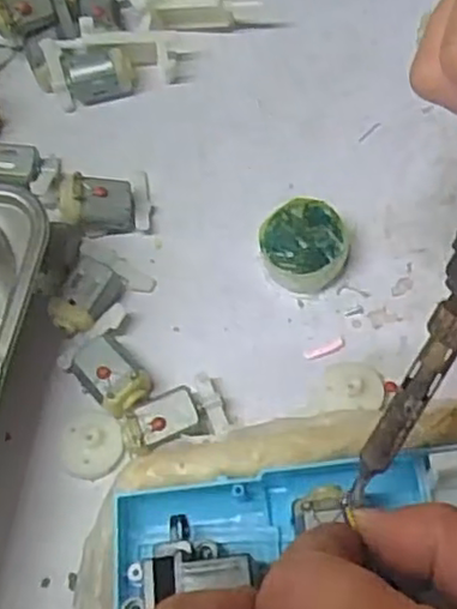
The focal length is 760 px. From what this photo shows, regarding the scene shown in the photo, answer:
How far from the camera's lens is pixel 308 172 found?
31.5 cm

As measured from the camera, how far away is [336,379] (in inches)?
10.80

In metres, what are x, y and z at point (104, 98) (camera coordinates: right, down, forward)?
(-0.055, -0.092, 0.339)

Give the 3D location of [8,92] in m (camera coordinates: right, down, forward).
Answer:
(-0.101, -0.098, 0.351)

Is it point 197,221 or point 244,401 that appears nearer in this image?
point 244,401

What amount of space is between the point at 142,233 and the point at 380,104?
118mm

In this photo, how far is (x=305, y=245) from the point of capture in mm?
283

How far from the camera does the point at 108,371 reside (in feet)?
0.899

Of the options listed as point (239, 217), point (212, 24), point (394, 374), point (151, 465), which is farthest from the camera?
point (212, 24)

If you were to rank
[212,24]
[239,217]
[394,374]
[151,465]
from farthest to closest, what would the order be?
[212,24], [239,217], [394,374], [151,465]

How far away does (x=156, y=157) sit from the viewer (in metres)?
0.325

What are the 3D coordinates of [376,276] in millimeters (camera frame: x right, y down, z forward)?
(57, -11, 293)

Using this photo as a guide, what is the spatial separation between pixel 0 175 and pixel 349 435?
178 mm

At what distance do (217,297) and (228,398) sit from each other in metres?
0.041

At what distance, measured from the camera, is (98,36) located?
32.7 centimetres

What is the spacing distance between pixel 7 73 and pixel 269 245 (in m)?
0.164

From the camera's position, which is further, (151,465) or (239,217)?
(239,217)

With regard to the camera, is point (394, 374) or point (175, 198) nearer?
point (394, 374)

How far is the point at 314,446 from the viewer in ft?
0.754

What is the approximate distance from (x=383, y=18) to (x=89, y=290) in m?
0.188

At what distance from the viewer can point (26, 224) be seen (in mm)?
266

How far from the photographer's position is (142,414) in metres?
0.266

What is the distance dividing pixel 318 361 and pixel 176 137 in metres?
0.121
